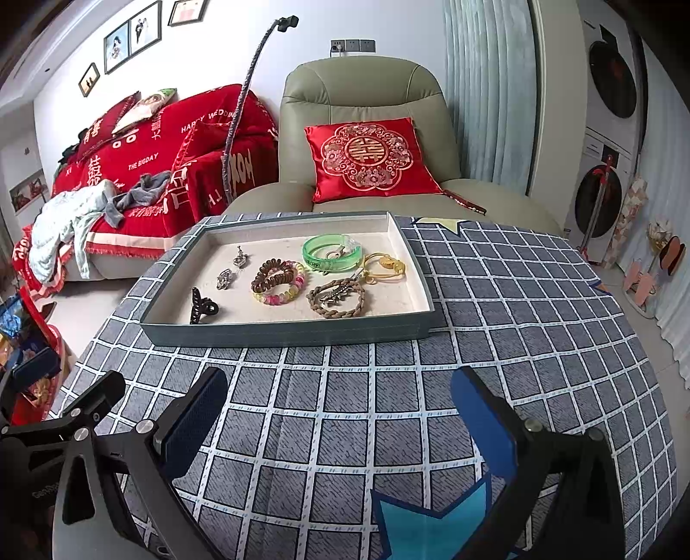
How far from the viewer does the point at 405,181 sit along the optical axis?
771 millimetres

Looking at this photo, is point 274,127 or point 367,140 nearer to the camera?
point 367,140

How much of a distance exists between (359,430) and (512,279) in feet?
0.90

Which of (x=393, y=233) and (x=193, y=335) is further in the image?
(x=393, y=233)

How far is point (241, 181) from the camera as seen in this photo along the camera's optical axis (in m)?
1.02

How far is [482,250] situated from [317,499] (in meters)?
0.37

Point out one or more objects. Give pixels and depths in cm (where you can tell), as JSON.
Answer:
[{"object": "red cushion", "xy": [370, 157], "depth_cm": 78.3}, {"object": "yellow ring charm", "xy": [384, 266]}, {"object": "green armchair", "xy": [362, 99], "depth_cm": 89.4}, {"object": "grey tray", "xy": [284, 334], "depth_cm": 22.2}, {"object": "green bangle", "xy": [332, 252]}, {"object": "braided brown bracelet", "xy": [337, 297]}]

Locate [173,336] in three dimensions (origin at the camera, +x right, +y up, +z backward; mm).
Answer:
(-165, -43, -227)

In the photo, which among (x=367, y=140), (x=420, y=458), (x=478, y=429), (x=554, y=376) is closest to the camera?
(x=478, y=429)

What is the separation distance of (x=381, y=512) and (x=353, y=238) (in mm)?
336

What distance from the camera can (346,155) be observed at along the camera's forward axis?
2.593ft

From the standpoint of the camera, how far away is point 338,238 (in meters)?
0.36

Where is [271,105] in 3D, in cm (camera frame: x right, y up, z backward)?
(-40.1, 114.3, -127.4)

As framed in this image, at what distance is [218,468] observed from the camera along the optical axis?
14.9 centimetres

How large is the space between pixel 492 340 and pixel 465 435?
106 millimetres

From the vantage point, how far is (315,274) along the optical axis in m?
0.31

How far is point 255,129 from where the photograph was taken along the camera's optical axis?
3.896ft

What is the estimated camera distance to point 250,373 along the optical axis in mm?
216
